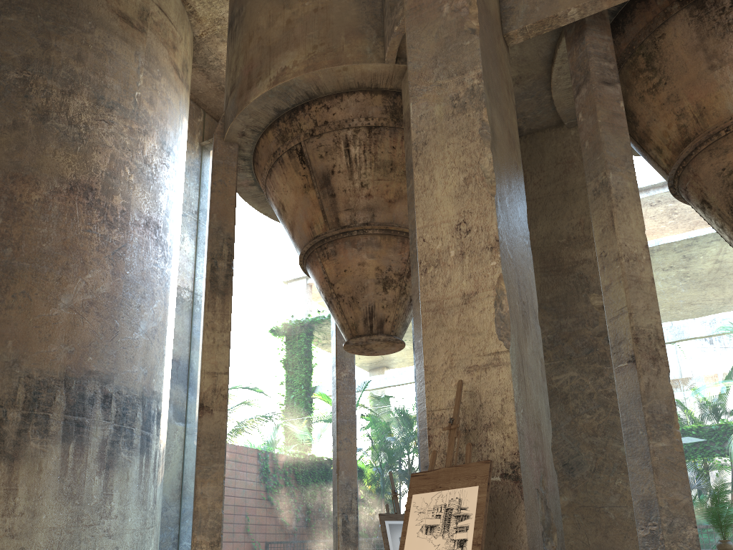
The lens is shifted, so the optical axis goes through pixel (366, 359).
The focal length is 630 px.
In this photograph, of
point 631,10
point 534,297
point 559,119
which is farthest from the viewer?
point 559,119

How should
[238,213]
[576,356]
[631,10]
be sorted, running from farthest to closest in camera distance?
[238,213]
[576,356]
[631,10]

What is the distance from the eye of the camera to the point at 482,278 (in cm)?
444

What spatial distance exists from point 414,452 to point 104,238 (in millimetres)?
32710

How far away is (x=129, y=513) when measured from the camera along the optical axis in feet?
30.3

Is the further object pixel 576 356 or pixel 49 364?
pixel 49 364

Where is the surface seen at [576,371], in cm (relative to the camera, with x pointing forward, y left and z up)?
(746, -249, -13)

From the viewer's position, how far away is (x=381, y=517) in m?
8.05

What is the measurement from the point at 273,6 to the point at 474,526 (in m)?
7.08

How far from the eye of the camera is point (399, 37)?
22.2ft

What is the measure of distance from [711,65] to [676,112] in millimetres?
513

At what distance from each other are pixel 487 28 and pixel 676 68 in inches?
87.4

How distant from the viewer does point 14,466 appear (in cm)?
804

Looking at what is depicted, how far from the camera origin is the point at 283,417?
44155 mm

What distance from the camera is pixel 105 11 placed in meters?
10.5

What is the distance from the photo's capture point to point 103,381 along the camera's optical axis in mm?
9142

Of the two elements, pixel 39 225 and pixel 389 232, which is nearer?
pixel 389 232

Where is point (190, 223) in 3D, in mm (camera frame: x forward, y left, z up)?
(14371, 4014, 3112)

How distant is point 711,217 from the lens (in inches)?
261

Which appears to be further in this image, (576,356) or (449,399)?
(576,356)

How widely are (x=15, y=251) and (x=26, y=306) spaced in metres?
0.81

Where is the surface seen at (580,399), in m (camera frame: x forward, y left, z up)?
(7.41, -2.53, -0.47)

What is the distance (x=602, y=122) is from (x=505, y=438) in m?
3.48
